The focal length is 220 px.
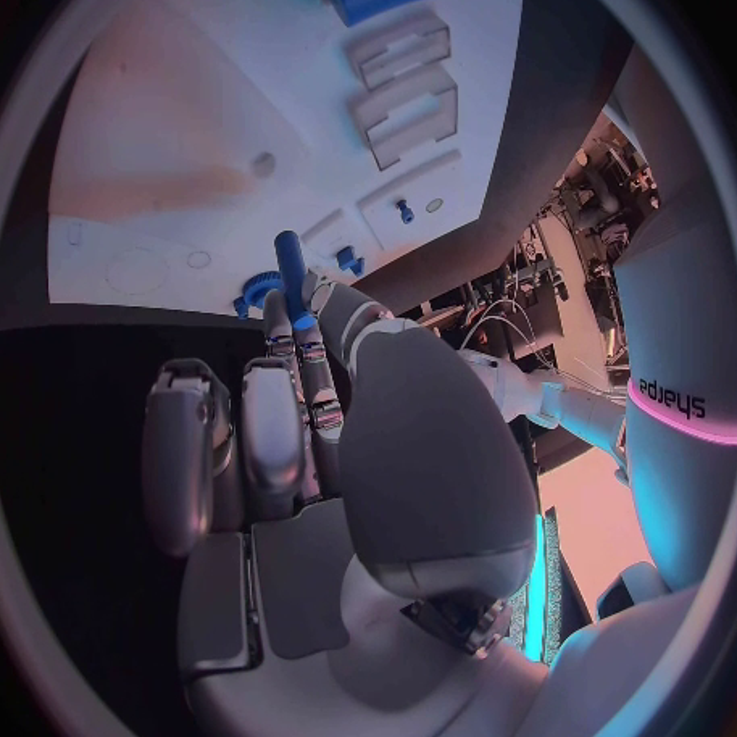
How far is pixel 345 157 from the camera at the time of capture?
0.138 m

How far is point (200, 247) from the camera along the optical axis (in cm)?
14.6

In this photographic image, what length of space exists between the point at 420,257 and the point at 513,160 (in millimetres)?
213

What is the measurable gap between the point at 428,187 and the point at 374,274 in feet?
0.623

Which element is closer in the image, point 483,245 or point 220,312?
point 220,312

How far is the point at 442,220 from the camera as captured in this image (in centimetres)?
26.7

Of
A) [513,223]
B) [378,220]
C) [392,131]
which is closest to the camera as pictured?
[392,131]

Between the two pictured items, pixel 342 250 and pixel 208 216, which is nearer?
pixel 208 216

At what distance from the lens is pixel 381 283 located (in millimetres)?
422

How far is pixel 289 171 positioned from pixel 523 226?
1.622 feet

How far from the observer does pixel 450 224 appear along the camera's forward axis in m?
0.288

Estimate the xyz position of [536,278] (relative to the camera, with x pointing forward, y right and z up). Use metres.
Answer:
(1.259, 1.216, 0.521)

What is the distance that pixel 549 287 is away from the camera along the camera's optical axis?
120.5cm

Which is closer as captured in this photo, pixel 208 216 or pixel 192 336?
pixel 208 216

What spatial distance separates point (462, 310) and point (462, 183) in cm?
161.2

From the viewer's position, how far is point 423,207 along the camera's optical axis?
223mm

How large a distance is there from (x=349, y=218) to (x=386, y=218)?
0.044 m

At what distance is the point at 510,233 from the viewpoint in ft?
1.306

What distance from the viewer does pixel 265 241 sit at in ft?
0.605

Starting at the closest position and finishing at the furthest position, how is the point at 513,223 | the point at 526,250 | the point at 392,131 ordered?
the point at 392,131, the point at 513,223, the point at 526,250

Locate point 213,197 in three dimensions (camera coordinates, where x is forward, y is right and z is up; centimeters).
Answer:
(11.5, -11.1, 9.9)

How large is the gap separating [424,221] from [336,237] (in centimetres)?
12.0

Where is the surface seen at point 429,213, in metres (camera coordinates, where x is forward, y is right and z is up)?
(0.242, 0.078, 0.155)
